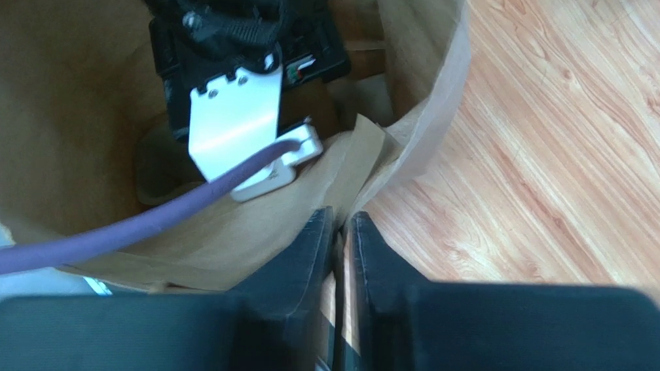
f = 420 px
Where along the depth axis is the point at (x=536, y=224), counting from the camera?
45.2 cm

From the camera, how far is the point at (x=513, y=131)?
44.9 cm

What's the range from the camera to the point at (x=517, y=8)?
44.5 cm

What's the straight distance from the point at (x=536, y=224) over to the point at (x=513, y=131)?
10.5 cm

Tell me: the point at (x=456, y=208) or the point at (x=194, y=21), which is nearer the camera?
the point at (x=194, y=21)

